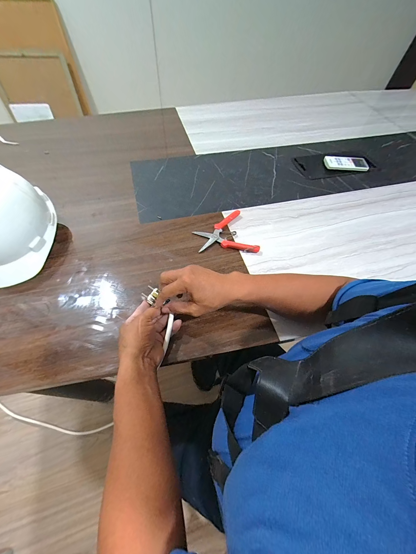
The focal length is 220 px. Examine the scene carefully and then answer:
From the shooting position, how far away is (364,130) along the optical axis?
35.66 inches

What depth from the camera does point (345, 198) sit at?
26.63 inches

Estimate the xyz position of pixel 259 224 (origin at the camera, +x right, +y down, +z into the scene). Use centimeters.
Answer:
(14.1, -14.5, 60.3)

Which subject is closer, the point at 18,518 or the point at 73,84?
the point at 18,518

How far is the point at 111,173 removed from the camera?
70.1cm

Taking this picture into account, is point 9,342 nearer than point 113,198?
Yes

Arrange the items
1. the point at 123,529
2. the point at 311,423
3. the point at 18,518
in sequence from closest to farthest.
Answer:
the point at 311,423
the point at 123,529
the point at 18,518

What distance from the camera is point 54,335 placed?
41.5cm

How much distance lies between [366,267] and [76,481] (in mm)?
1294

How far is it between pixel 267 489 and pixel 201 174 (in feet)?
2.42

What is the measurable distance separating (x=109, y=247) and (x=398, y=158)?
3.407ft

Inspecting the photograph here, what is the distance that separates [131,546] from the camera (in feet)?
0.68

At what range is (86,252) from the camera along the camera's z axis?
52.2cm

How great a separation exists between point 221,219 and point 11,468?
1.30 meters

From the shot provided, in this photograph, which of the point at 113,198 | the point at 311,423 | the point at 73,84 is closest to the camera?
the point at 311,423

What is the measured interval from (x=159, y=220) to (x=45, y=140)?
0.58 metres

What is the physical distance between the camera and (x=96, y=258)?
51.5 centimetres

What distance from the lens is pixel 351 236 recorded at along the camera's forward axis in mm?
593

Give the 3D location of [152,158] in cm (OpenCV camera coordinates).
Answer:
(-19.7, -41.7, 77.0)

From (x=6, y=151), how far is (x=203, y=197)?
0.69 m

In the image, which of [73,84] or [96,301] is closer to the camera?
[96,301]

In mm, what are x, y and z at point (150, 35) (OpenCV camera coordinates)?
(-513, -2142, 1939)

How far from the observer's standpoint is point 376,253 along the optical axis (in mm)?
567
